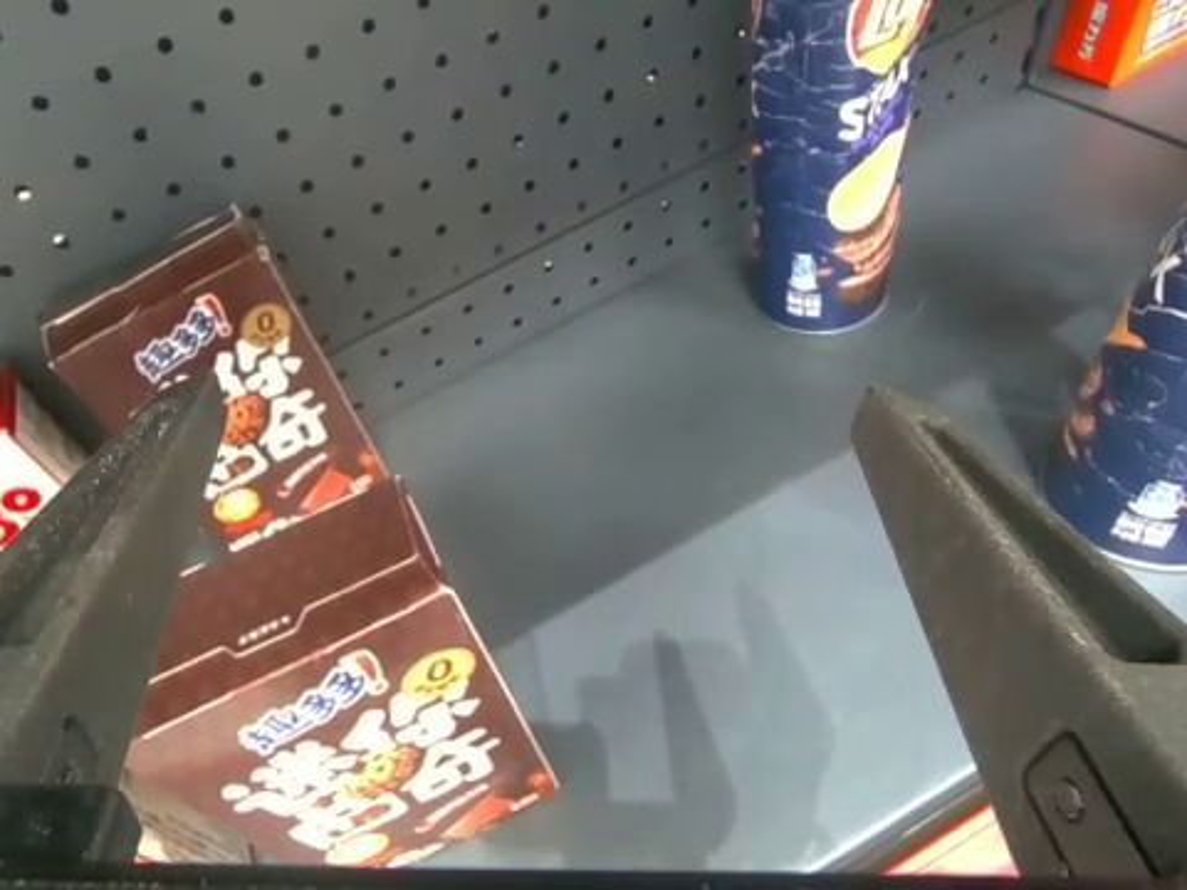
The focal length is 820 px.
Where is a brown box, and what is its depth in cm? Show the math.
Location: (335, 733)
Opposite edges: (170, 787), (473, 630)
Span in the image = √((473 - 170)² + (787 - 630)²) = 341 px
True span ≈ 8.6 cm
Depth = focal length × true span / span in the image = 820 × 8.6 / 341 = 20.7 cm
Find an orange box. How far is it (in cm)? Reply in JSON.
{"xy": [1143, 38], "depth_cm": 45.2}
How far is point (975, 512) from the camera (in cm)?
9.3
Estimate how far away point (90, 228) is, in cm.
33.3
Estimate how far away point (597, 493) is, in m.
0.392
